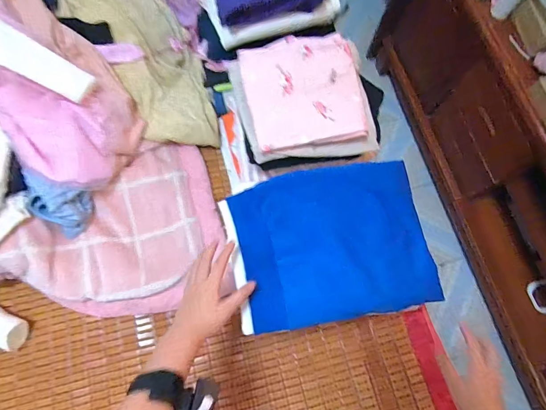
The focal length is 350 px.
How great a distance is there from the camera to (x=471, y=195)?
1.20m

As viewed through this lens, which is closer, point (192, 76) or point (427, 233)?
point (192, 76)

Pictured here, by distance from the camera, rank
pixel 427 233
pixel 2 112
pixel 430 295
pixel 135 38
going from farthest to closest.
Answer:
pixel 427 233
pixel 135 38
pixel 2 112
pixel 430 295

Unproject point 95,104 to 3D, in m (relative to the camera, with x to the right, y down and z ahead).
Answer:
(-0.347, -0.197, 0.680)

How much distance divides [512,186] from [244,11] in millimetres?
916

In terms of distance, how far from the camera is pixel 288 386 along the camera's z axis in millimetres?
671

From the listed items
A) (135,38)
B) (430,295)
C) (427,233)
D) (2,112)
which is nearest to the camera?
(430,295)

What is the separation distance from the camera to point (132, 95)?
78.4 centimetres

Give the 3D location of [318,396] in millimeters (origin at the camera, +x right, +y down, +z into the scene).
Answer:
(87, 367, 666)

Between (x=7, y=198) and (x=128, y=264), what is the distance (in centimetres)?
24.8

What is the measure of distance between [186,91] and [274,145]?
0.35m

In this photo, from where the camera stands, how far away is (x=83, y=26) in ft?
2.49

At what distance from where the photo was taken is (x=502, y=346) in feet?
4.06

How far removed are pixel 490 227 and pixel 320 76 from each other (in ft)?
2.93

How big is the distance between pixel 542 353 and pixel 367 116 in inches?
39.00

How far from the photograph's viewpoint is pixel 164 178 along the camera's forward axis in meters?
0.75

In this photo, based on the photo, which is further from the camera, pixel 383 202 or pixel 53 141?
pixel 53 141

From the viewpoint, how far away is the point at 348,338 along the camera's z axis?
705 mm

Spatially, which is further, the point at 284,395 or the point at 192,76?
the point at 192,76

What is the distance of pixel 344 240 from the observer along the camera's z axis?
0.58 m

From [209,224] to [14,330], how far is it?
1.378 feet

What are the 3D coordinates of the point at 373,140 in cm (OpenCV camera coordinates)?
(19.0, -12.2, 65.6)

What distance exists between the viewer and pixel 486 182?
112.5 cm
